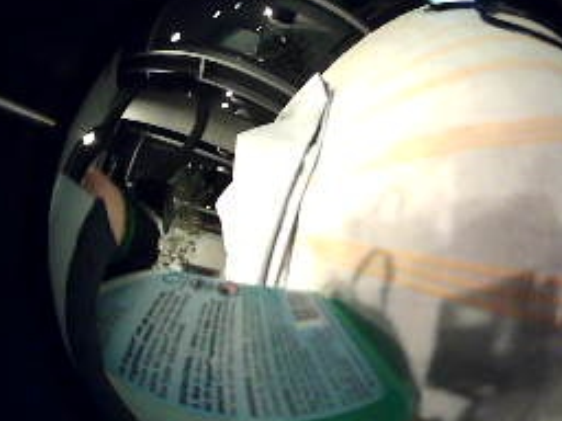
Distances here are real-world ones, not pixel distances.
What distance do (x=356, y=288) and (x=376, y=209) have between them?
0.054 m

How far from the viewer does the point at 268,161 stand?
23.8cm

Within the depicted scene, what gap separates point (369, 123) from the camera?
14.4 centimetres

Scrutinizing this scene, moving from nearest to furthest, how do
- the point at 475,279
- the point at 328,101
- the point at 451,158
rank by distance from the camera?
1. the point at 475,279
2. the point at 451,158
3. the point at 328,101

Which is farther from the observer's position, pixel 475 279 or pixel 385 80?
pixel 385 80

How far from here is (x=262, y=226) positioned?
0.206m

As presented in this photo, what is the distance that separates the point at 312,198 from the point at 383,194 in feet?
0.265

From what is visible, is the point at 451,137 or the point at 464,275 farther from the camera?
the point at 451,137

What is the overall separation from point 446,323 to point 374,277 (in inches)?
2.01

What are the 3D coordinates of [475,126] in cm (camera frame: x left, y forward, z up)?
(-10.6, 5.3, 5.7)

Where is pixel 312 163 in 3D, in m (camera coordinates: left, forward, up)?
(-0.034, 0.196, 0.053)

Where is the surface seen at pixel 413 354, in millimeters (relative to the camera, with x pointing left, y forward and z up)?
(-59, 50, -71)

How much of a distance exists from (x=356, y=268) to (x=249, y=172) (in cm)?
20.6

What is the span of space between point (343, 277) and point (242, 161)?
0.234m

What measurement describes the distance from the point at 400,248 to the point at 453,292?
3.9 centimetres

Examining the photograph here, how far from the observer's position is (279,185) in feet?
0.680

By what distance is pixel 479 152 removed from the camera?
0.163 ft

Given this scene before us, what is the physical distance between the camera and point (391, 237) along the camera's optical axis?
89mm

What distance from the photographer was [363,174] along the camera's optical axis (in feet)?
0.426

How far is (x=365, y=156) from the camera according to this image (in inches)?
5.27

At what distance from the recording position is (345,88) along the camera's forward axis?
0.227m

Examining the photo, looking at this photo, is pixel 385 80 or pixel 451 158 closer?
pixel 451 158

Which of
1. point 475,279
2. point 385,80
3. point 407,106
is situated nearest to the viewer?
point 475,279
